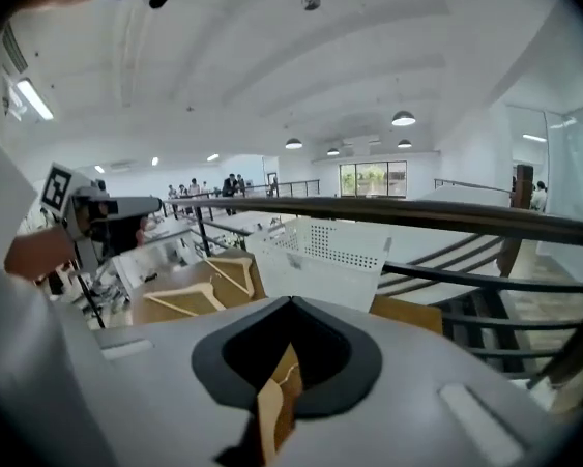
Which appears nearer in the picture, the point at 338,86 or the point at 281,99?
the point at 338,86

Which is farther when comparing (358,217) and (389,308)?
(358,217)

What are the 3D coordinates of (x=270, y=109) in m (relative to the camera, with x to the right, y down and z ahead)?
(-0.678, -3.919, 4.060)

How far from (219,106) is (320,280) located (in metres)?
5.436

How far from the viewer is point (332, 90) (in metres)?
3.118

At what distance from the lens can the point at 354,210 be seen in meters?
0.500

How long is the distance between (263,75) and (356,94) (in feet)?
8.402

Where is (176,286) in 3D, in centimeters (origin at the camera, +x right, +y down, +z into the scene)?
(-49.0, 23.4, 57.5)

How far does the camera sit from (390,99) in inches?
121.41

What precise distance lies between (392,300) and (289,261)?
0.356m

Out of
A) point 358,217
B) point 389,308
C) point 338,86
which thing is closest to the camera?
point 389,308

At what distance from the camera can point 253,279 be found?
615mm

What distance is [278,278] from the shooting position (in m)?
0.424

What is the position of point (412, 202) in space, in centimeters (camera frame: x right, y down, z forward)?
(36.2, -8.7, 38.9)

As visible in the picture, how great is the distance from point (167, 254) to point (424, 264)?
425.3 centimetres

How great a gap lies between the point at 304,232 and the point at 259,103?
16.339 feet

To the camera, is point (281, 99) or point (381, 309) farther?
point (281, 99)

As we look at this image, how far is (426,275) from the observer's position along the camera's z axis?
0.404 meters

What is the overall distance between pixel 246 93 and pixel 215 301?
4.840 metres

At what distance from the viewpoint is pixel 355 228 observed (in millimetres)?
521

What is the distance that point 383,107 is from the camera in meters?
3.517

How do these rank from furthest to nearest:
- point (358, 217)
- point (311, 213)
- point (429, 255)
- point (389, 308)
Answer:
point (429, 255)
point (311, 213)
point (358, 217)
point (389, 308)

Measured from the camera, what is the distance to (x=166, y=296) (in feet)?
1.643
